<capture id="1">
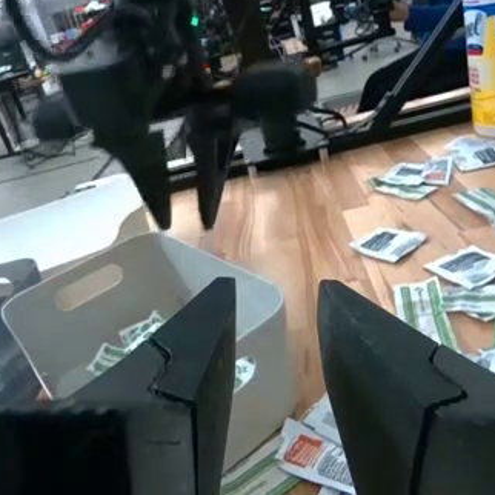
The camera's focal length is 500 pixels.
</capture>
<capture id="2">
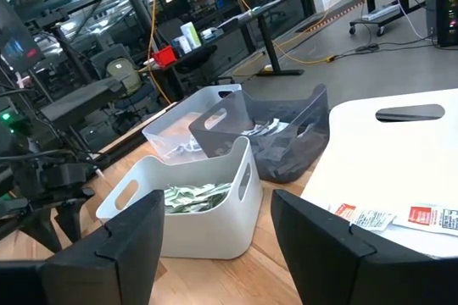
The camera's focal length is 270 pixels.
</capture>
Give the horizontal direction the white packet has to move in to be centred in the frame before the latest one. Left.
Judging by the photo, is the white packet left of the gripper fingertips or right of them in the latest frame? Right.
